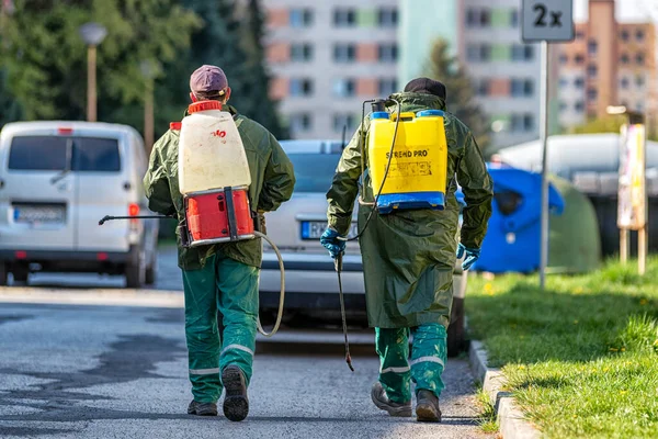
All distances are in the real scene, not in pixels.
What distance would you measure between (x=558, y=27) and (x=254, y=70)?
54.9 metres

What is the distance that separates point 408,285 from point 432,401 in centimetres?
60

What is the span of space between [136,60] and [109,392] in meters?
33.3

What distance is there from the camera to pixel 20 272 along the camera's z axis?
18.8 m

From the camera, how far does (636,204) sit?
16.7m

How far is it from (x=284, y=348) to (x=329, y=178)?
149cm

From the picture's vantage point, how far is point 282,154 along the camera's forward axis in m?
7.78

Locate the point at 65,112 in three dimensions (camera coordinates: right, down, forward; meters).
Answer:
(-7.66, -3.11, 42.78)

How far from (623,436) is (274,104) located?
216ft

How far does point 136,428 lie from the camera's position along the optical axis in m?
7.08

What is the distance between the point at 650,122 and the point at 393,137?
69.9 m

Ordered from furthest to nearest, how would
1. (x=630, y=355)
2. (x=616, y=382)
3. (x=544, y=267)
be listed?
(x=544, y=267)
(x=630, y=355)
(x=616, y=382)

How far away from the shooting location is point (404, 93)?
770cm

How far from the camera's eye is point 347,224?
7.85 meters

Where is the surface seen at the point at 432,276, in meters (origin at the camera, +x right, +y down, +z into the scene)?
(0.53, 0.29, 7.53)

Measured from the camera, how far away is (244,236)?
7.45m

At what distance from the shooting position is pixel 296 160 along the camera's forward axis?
11492 millimetres

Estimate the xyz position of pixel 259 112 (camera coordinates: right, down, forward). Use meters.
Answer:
(-3.16, -4.85, 66.81)

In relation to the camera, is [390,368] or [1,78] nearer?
[390,368]

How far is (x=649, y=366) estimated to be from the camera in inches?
317

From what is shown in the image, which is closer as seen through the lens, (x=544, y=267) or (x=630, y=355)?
(x=630, y=355)

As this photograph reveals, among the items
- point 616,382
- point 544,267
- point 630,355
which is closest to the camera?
point 616,382
